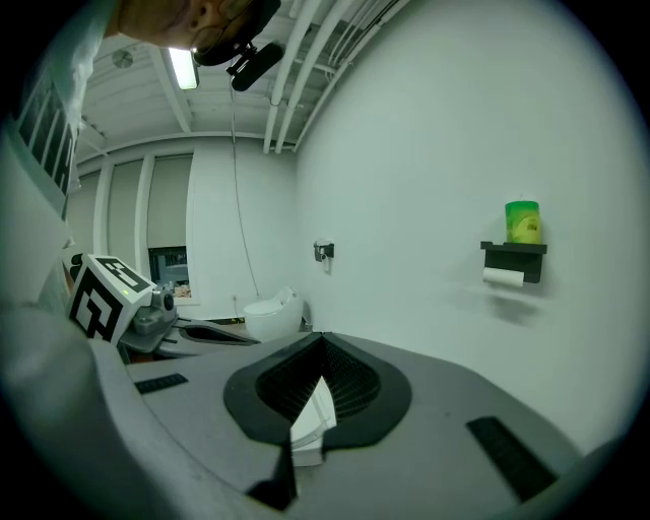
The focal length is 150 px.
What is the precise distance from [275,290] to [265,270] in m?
0.361

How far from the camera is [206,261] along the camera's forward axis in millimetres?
1943

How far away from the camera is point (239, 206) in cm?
208.4

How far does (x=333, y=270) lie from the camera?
1262mm

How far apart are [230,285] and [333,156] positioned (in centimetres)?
217.2

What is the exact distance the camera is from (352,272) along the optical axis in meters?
1.012

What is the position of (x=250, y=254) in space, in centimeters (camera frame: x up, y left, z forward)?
(7.4, 110.0, 218.7)

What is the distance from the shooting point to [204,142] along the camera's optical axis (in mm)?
1758

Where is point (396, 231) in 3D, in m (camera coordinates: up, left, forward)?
(0.132, -0.342, 0.666)

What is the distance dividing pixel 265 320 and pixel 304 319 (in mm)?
720

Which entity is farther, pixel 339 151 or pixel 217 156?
pixel 217 156

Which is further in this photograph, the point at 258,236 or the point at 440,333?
the point at 258,236

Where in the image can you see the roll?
(506, 276)

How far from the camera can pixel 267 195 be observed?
7.343ft

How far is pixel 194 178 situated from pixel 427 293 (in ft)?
9.921

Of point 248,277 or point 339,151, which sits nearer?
point 339,151

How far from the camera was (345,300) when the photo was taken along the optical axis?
1.104 metres

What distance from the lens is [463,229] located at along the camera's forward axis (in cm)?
39.1
